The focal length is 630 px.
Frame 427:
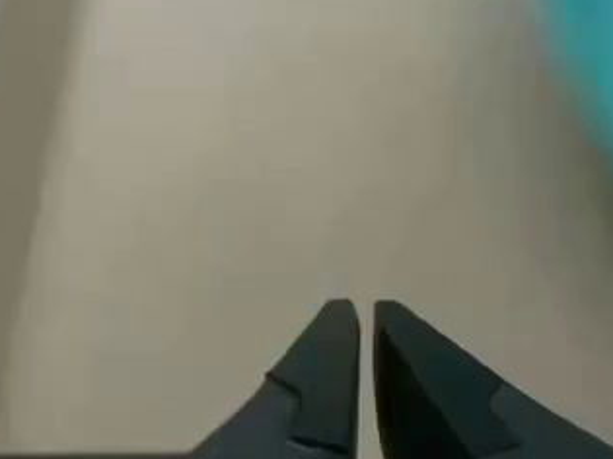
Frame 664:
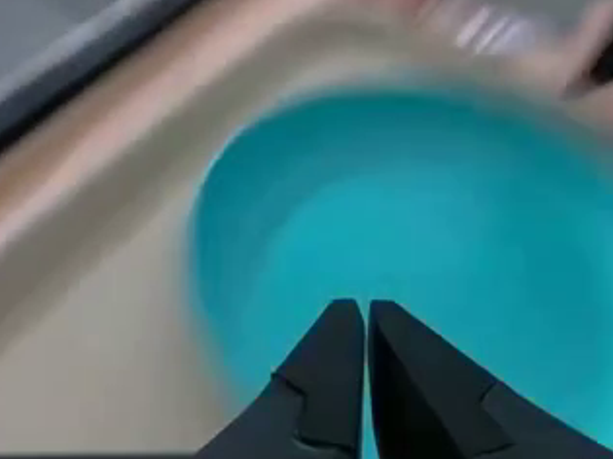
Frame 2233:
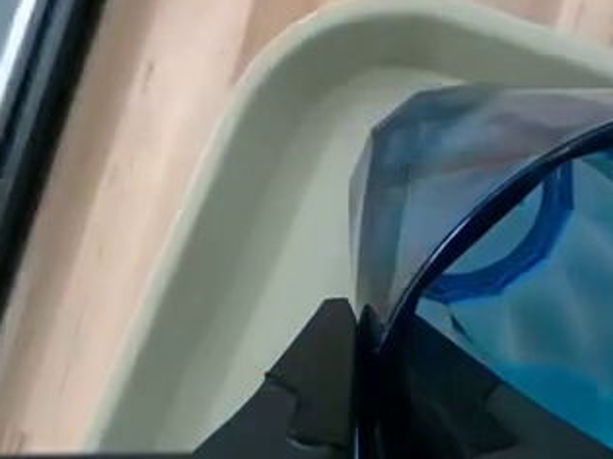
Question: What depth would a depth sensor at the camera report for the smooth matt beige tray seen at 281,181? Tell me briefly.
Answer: Looks like 0.245 m.

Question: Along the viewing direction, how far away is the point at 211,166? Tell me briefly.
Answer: Roughly 0.237 m.

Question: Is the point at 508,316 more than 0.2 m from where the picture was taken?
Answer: no

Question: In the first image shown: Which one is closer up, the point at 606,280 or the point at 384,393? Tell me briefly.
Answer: Closer: the point at 384,393

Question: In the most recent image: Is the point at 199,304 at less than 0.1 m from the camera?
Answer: no

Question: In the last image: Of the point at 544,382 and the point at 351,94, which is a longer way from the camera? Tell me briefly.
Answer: The point at 351,94 is further away.

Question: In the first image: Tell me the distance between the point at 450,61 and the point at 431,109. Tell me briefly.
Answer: Somewhere around 0.016 m.

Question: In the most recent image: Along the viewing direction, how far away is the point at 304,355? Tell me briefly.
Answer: Depth: 0.082 m.

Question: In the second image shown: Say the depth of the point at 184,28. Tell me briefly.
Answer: It's 0.452 m away.

